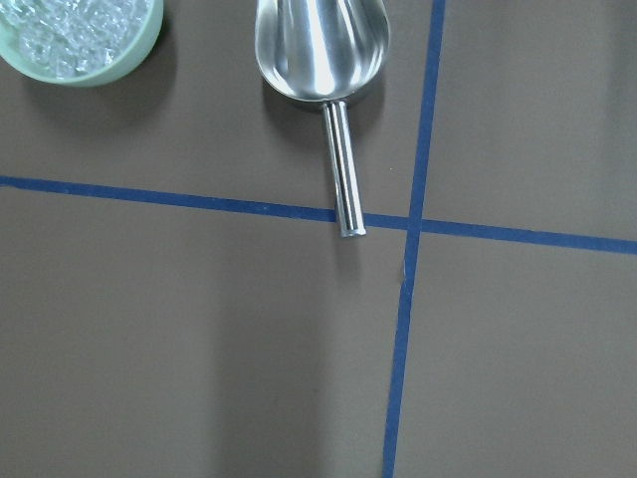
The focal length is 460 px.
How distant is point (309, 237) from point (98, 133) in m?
0.20

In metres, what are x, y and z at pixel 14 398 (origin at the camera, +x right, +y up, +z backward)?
(-0.257, -0.136, -0.386)

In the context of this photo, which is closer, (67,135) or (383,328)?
(383,328)

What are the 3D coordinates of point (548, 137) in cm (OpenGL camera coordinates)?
(17.4, 7.6, -34.9)

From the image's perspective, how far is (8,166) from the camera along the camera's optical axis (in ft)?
1.28

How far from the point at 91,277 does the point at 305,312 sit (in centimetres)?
18.0

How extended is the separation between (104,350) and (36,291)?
0.08 meters

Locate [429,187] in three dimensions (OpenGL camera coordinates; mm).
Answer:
(85, 39, -356)

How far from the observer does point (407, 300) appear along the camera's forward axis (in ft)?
1.17

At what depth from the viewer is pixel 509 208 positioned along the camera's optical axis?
0.35 meters

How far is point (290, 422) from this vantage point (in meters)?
0.36

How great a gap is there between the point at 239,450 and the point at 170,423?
2.37 inches

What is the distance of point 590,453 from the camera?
34.4 cm

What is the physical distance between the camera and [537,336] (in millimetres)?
348

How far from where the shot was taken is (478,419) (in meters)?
0.35

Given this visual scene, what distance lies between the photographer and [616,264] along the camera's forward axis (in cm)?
34.3

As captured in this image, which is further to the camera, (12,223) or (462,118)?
(12,223)

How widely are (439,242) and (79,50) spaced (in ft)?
1.02

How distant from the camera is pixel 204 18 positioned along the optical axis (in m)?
0.37

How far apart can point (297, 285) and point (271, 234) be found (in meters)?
0.04
